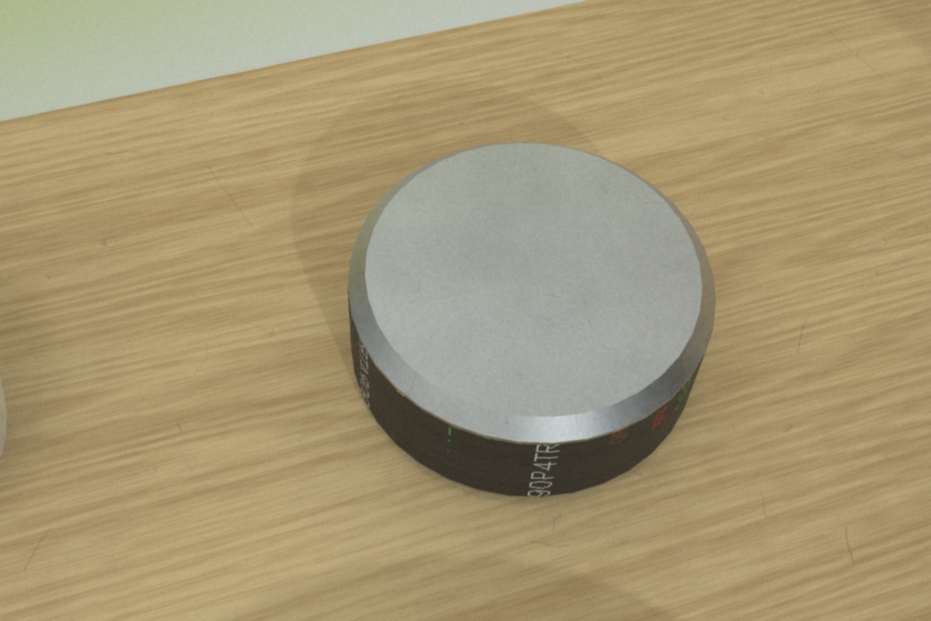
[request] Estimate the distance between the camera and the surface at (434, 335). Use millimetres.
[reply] approx. 275mm
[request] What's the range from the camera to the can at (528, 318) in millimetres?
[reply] approx. 279mm
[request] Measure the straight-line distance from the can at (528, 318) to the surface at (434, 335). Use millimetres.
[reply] approx. 21mm
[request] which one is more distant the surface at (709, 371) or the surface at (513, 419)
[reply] the surface at (709, 371)
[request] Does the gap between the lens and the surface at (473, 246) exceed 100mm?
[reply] yes
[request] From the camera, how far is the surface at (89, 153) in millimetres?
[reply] approx. 346mm
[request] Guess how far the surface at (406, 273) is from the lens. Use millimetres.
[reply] approx. 284mm
